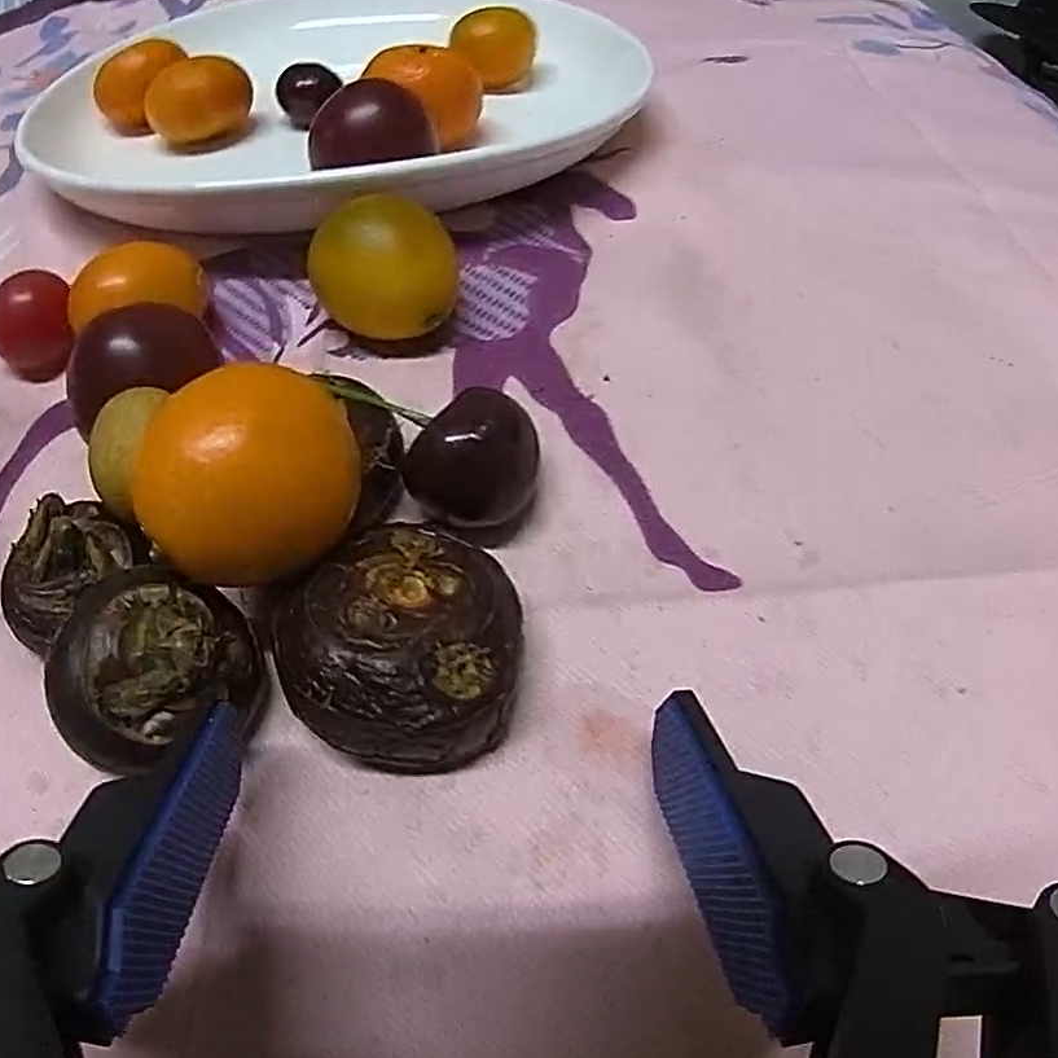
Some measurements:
Setting something down next to the small orange fruit @ <196, 104> but not between the round fruit @ <382, 262> and the small orange fruit @ <196, 104>, which side of the small orange fruit @ <196, 104> should it go, left or right?
=> Left.
Does moving the round fruit @ <382, 262> rightward, as the camera sees it, eat into the gap between it and the small orange fruit @ <196, 104>?
=> No.
